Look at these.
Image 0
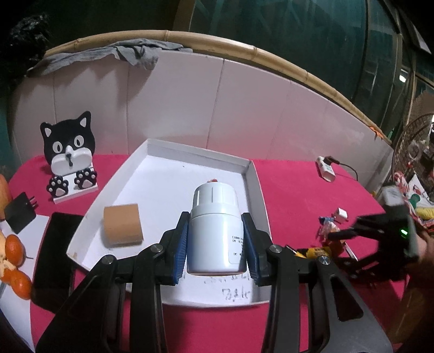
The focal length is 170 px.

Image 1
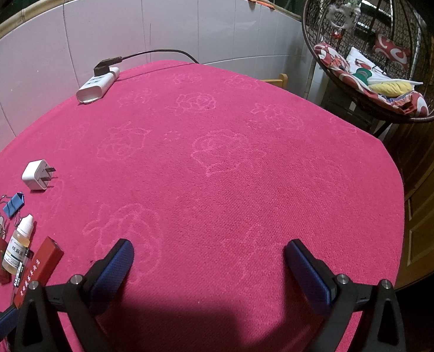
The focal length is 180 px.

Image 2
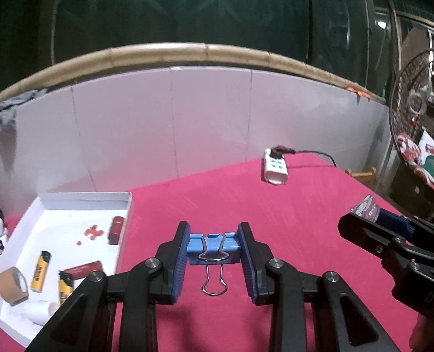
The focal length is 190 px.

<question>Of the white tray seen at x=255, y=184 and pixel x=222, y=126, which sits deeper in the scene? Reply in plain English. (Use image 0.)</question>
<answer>Pixel x=222, y=126 is deeper.</answer>
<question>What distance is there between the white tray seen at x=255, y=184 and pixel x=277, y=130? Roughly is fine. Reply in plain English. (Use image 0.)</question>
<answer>approx 217 millimetres</answer>
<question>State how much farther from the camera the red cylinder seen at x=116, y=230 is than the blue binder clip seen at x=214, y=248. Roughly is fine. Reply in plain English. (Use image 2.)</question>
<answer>Looks like 157 millimetres.</answer>
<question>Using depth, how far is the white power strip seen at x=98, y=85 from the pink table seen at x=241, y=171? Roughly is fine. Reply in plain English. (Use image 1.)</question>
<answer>288 millimetres or so.</answer>
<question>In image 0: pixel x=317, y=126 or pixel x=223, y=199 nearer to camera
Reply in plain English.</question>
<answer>It's pixel x=223, y=199.</answer>
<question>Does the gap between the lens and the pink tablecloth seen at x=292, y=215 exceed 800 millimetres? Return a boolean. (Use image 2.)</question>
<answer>False</answer>
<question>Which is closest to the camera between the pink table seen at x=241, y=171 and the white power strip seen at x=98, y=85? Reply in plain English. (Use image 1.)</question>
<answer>Looks like the pink table.</answer>
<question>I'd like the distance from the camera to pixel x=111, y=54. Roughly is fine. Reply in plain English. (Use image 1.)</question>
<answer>That's 310 millimetres.</answer>
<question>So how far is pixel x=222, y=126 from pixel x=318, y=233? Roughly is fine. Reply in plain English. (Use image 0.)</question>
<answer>Straight line: 328 millimetres.</answer>
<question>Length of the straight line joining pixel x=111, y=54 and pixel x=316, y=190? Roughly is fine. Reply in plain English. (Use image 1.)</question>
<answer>Looks like 486 millimetres.</answer>
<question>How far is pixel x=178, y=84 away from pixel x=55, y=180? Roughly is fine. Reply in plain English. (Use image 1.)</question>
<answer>About 232 millimetres.</answer>
